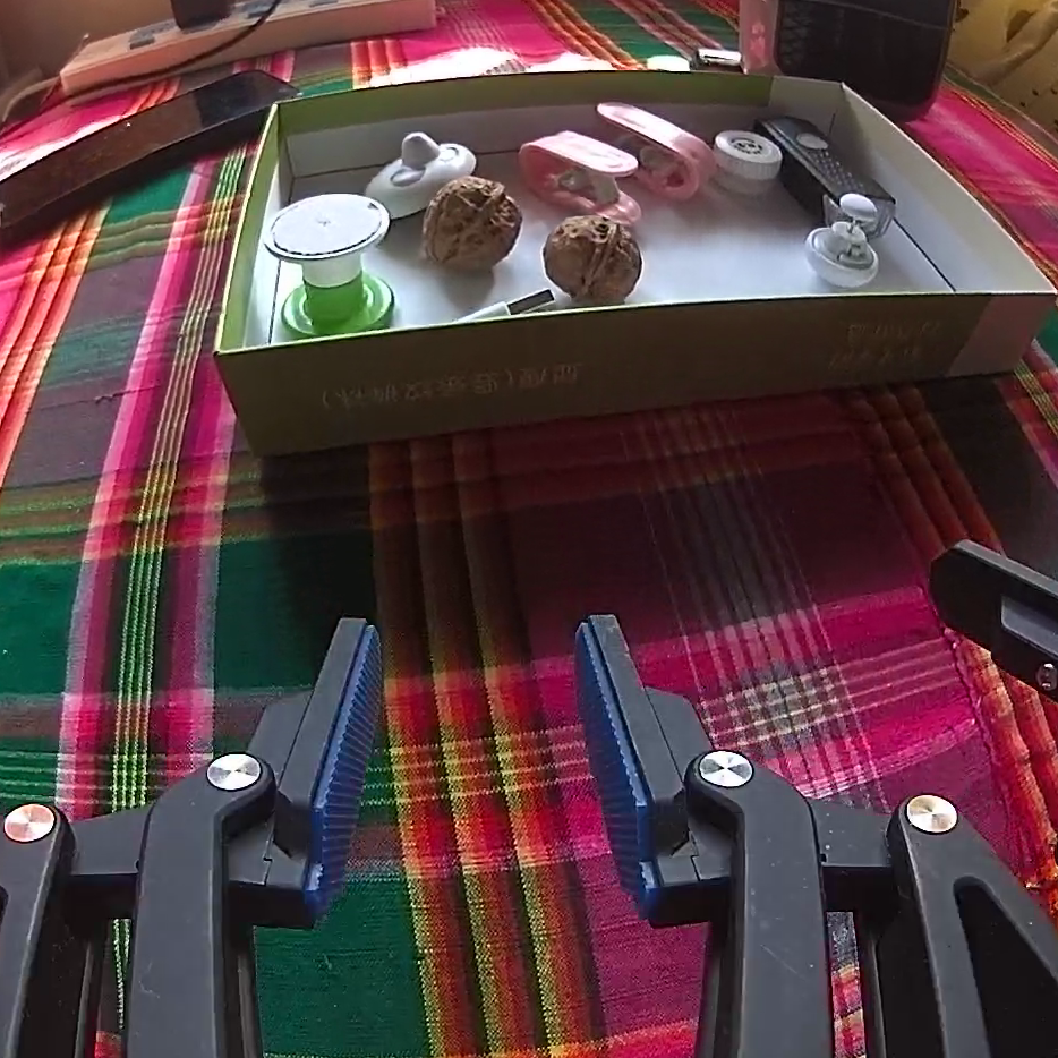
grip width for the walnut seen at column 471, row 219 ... 28 millimetres
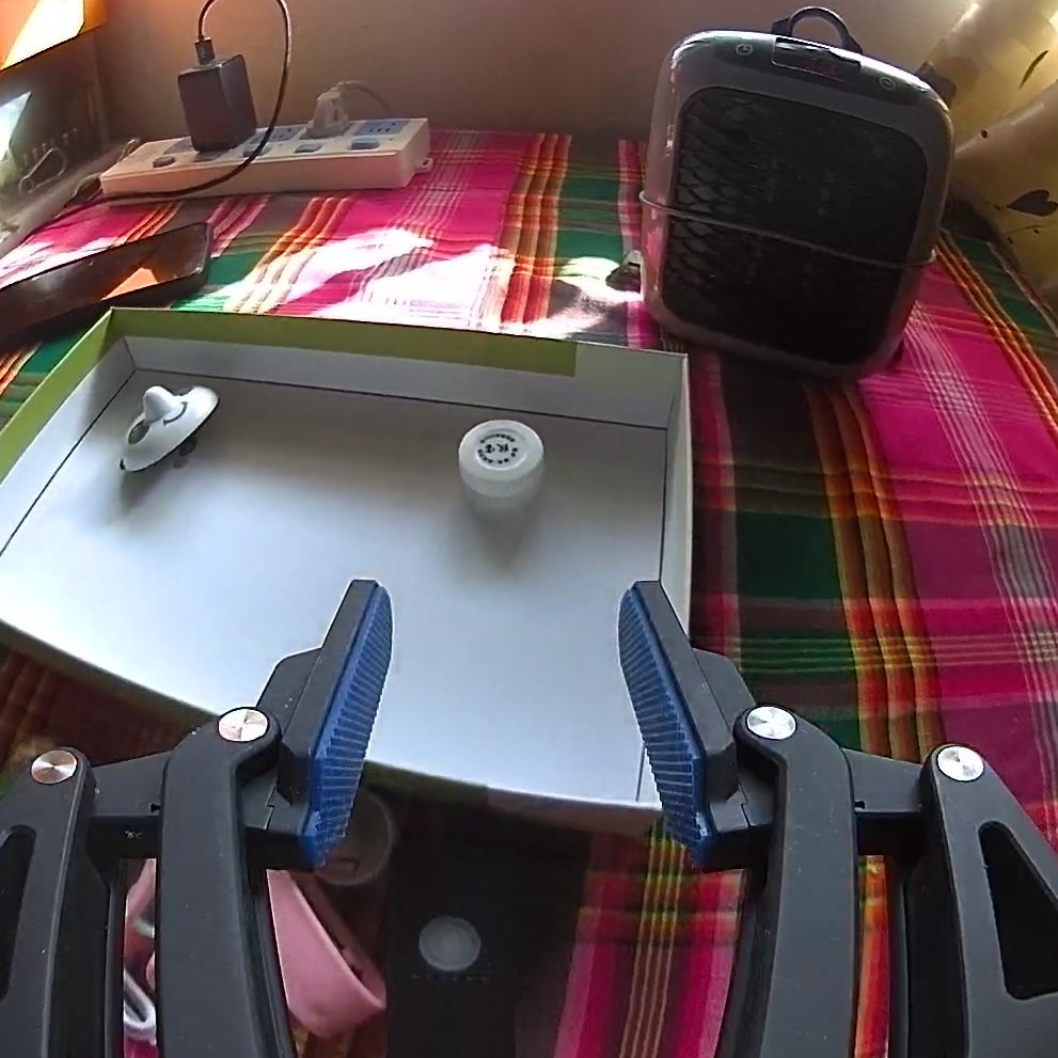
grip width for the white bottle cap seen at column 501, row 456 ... 26 millimetres
